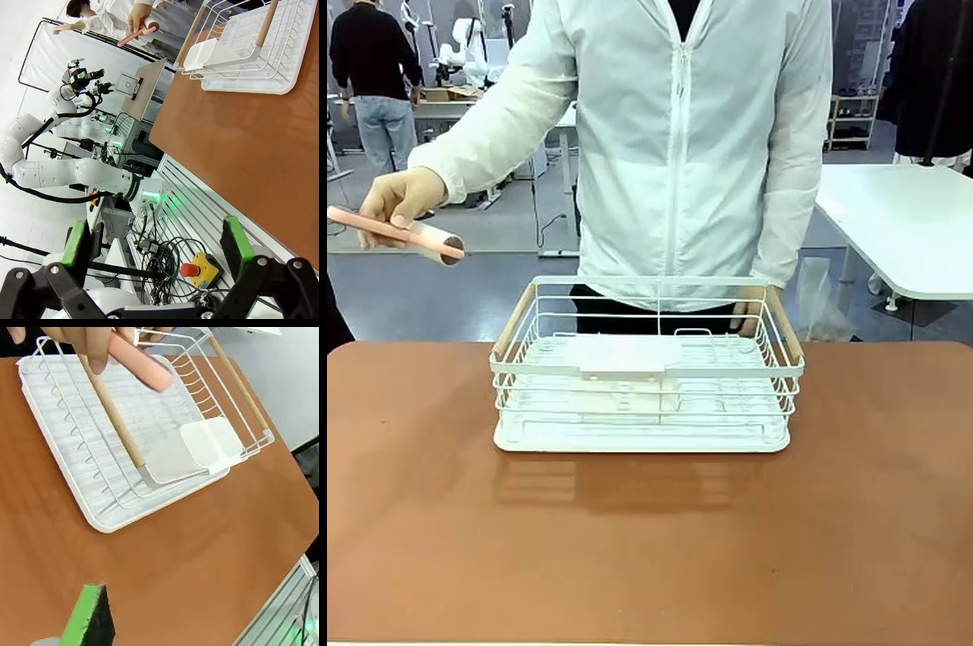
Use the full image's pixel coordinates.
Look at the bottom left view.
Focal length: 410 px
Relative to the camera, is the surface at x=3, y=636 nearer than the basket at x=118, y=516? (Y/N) Y
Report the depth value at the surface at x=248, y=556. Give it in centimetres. 82.2 centimetres
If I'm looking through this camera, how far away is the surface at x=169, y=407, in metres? 0.860 metres
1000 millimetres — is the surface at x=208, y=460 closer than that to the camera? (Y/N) Y
